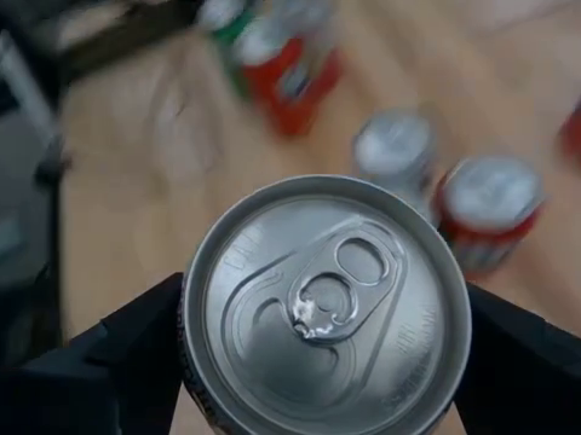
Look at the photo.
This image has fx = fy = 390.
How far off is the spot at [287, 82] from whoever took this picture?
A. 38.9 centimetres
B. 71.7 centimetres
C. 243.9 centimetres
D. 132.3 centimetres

A

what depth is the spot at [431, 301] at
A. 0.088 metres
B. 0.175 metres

A

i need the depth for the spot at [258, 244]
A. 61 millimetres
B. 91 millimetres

B

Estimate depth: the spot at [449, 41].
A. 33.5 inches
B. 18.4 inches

B

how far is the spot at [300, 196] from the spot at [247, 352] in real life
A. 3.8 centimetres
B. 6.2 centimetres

A

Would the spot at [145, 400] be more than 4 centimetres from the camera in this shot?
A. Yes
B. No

A

